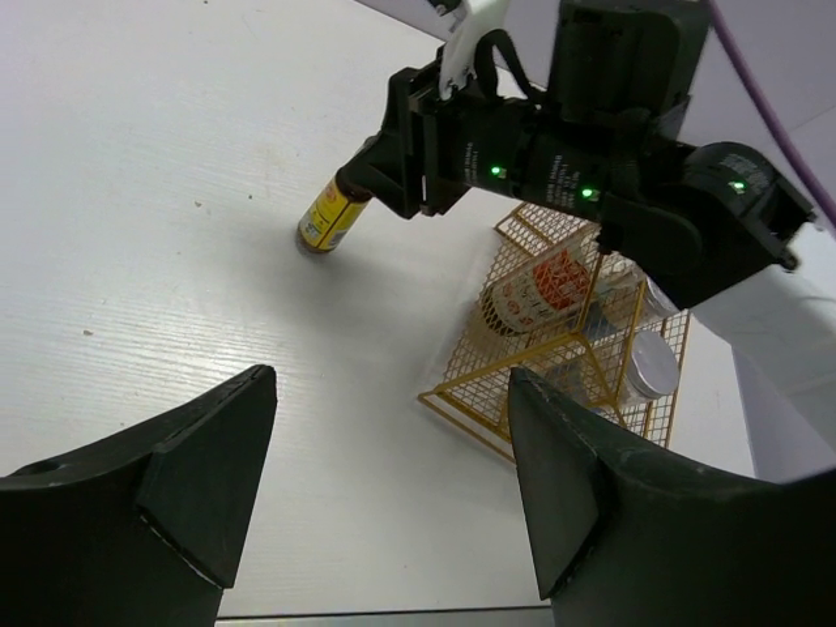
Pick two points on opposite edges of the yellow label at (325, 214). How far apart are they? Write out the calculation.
Actual span: about 3.8 cm
Endpoints: (313, 205), (346, 230)
Apparent span = sqrt((346 - 313)^2 + (230 - 205)^2) = 41 px
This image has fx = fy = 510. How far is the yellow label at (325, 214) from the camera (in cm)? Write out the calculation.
Depth = focal length * actual span / apparent span = 510 * 3.8 / 41 = 47.3 cm
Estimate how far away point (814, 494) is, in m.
0.040
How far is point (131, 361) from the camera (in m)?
0.421
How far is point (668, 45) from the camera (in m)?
0.232
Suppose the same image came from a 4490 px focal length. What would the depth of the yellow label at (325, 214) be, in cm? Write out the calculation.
Depth = focal length * actual span / apparent span = 4490 * 3.8 / 41 = 416.1 cm
